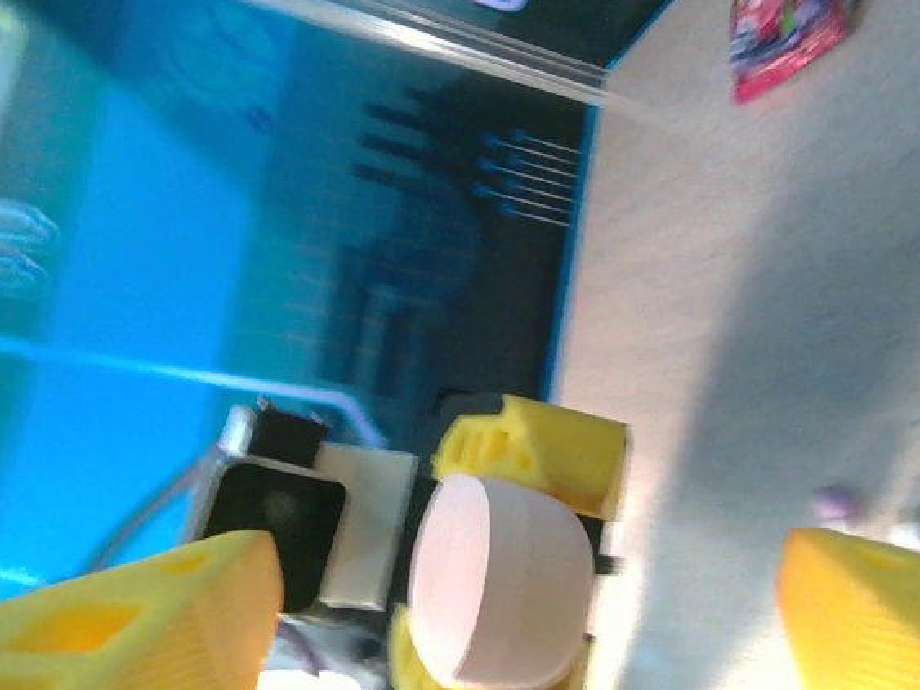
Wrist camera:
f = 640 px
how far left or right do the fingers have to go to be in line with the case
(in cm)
Left 0.6cm.
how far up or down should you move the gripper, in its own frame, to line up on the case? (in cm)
Down 1.9cm.
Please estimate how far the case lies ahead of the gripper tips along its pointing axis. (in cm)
1.4cm.
